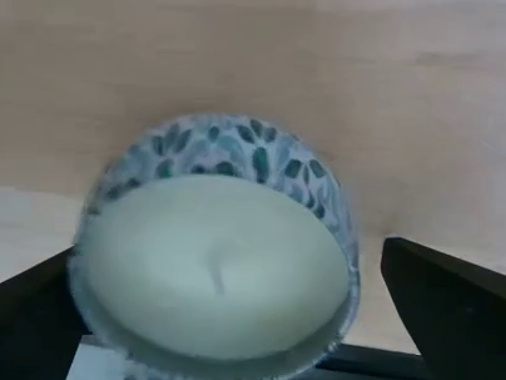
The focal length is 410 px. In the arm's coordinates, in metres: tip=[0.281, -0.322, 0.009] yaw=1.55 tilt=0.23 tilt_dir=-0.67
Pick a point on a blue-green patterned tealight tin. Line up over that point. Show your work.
Blue-green patterned tealight tin: at (208, 143)
Where the gripper would land: (236, 254)
Offset right in the picture ≈ -0.007 m
Offset up in the picture ≈ 0.037 m
Picture right, in the arm's axes = (cos(yaw), sin(yaw)) = (cos(1.55), sin(1.55)) = (0.021, 1.000)
Picture up, in the arm's axes = (-sin(yaw), cos(yaw)) = (-1.000, 0.021)
Move = offset right × picture right + offset up × picture up = -0.007 × (0.021, 1.000) + 0.037 × (-1.000, 0.021) = (-0.037, -0.006) m
New position = tip + move = (0.281, -0.322) + (-0.037, -0.006) = (0.244, -0.328) m
Distance to move = √((-0.037)² + (-0.006)²) = 0.037 m
Already lined up (within 0.02 m)? 0.037 ≥ 0.02, so no
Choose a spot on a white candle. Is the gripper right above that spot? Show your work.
White candle: at (216, 271)
Where the gripper would land: (236, 254)
Offset right in the picture ≈ -0.004 m
Offset up in the picture ≈ 0.009 m (measured in the arm's xy plane; from this camera angle, the point appears below the landing spot)
Picture right, in the arm's axes = (cos(yaw), sin(yaw)) = (cos(1.55), sin(1.55)) = (0.021, 1.000)
Picture up, in the arm's axes = (-sin(yaw), cos(yaw)) = (-1.000, 0.021)
Move = offset right × picture right + offset up × picture up = -0.004 × (0.021, 1.000) + 0.009 × (-1.000, 0.021) = (-0.009, -0.004) m
New position = tip + move = (0.281, -0.322) + (-0.009, -0.004) = (0.272, -0.326) m
Distance to move = √((-0.009)² + (-0.004)²) = 0.010 m
Lined up (within 0.02 m)? 0.010 < 0.02, so yes
